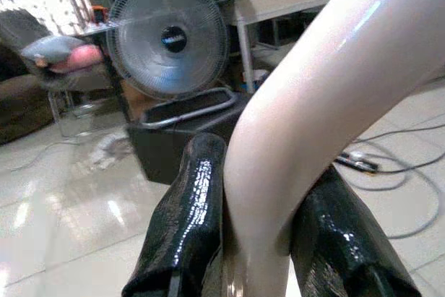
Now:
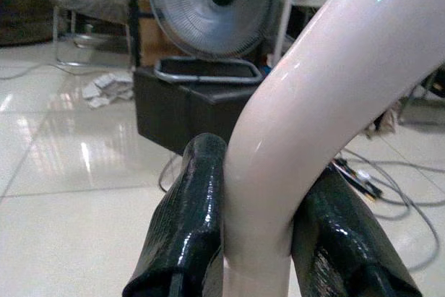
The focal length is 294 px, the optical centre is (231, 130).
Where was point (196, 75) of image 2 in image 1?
[177, 116]
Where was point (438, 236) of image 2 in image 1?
[441, 191]
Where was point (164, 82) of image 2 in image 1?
[152, 130]
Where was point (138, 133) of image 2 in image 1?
[146, 180]
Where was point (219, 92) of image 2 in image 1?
[201, 123]
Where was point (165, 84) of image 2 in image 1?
[154, 132]
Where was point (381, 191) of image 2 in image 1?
[378, 165]
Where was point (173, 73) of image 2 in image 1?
[157, 120]
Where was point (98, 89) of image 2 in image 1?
[103, 151]
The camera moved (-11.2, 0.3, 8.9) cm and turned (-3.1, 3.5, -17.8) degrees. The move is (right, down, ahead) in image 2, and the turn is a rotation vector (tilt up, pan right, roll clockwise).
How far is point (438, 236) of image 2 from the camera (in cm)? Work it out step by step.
Match in image 1: (441, 191)
Lens distortion: small
With the camera's turn undone = (441, 191) rotated by (3.1, -3.5, 17.8) degrees = (388, 228)
Parallax in x = 388 - 438 = -50 px
Pixels from centre = 388 - 231 = 157 px
Depth = (focal length × move right - pixels from centre × move ahead) / parallax = (294 × (-11.2) - 157 × 8.9) / (-50) = (-3292.8 - 1397.3) / (-50) = -4690.1 / (-50) = 93.8 cm
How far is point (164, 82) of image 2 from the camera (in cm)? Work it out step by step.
Match in image 1: (152, 130)
Lens distortion: small
With the camera's turn undone = (152, 130) rotated by (3.1, -3.5, 17.8) degrees = (139, 87)
Parallax in x = 139 - 164 = -25 px
Pixels from centre = 139 - 231 = -92 px
Depth = (focal length × move right - pixels from centre × move ahead) / parallax = (294 × (-11.2) - (-92) × 8.9) / (-25) = (-3292.8 - (-818.8)) / (-25) = -2474 / (-25) = 99.0 cm
